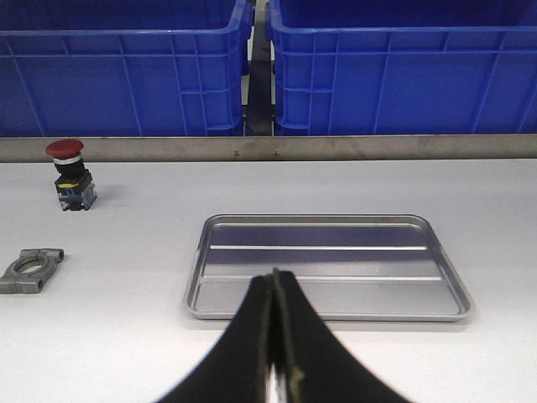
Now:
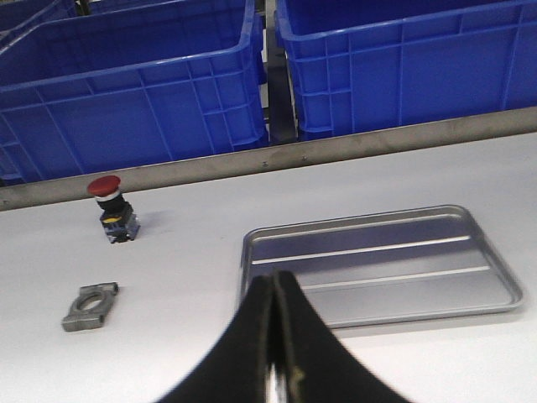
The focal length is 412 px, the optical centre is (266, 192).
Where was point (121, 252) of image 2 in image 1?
[72, 220]
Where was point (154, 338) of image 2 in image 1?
[96, 311]
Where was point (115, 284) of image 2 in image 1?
[61, 250]
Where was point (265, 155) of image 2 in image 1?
[238, 144]
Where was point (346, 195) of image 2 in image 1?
[313, 193]
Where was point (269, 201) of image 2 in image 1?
[236, 190]
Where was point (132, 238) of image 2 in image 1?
[87, 208]
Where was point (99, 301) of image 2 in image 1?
[40, 266]
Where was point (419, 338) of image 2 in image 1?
[367, 338]
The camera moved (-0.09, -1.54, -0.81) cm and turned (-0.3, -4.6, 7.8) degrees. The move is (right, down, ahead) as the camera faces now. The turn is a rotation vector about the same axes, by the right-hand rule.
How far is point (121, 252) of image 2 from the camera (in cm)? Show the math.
Match in image 1: (72, 220)
Lens distortion: small
Without the rotation = (72, 220) rotated by (0.3, 4.6, -7.8) degrees = (116, 240)
Disparity in y = 240 − 252 = -12 px
Pixels from centre = 240 − 192 = 48 px
Depth = (focal length × move down − pixels from centre × move ahead) ÷ disparity = (412 × (-1.54) − 48 × (-0.81)) ÷ (-12) = (-634.48 − (-38.88)) ÷ (-12) = -595.6 ÷ (-12) = 49.6 cm
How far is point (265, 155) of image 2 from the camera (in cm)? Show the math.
Match in image 1: (238, 144)
Lens distortion: small
Without the rotation = (238, 144) rotated by (0.3, 4.6, -7.8) degrees = (265, 144)
Disparity in y = 144 − 155 = -11 px
Pixels from centre = 144 − 192 = -48 px
Depth = (focal length × move down − pixels from centre × move ahead) ÷ disparity = (412 × (-1.54) − (-48) × (-0.81)) ÷ (-11) = (-634.48 − 38.88) ÷ (-11) = -673.36 ÷ (-11) = 61.2 cm
